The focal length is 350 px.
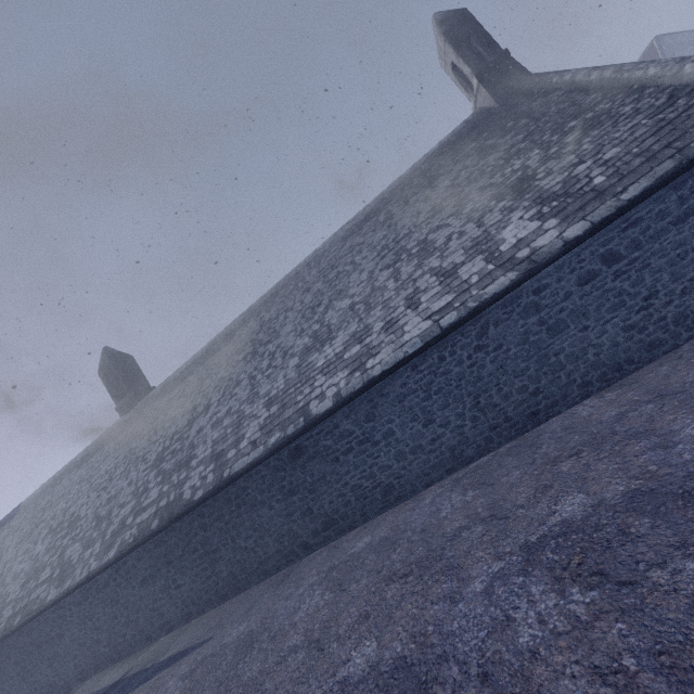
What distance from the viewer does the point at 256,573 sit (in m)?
9.72

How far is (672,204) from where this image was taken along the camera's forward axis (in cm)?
666

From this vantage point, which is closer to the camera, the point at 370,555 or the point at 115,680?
the point at 370,555

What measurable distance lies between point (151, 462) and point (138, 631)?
5.30 m

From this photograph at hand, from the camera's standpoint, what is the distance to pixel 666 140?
6992 millimetres

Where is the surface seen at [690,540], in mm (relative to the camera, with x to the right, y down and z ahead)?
(3102, 1750, 3137)

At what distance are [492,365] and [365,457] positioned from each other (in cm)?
373

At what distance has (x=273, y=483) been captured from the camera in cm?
942

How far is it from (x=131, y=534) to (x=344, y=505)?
7.47m

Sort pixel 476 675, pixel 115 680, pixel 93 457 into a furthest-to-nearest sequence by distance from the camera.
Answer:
pixel 93 457 → pixel 115 680 → pixel 476 675

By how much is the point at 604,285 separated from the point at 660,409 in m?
2.86

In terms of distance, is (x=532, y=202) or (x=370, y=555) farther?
(x=532, y=202)

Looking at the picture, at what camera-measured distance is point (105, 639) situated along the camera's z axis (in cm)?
1151

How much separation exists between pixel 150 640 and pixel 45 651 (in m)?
5.04

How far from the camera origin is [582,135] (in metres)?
8.67

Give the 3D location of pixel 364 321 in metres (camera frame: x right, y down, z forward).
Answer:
(0.51, -0.73, 9.89)

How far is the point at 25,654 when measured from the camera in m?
12.7

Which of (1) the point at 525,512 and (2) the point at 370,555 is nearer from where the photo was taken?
(1) the point at 525,512

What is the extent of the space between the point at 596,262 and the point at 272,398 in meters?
8.79

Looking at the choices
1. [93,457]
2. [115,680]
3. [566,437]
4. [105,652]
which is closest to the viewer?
[566,437]

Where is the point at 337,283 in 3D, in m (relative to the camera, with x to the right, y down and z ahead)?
(-0.33, -2.24, 12.26)

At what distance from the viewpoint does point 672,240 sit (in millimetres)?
6688

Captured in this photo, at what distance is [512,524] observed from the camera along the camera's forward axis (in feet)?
16.3
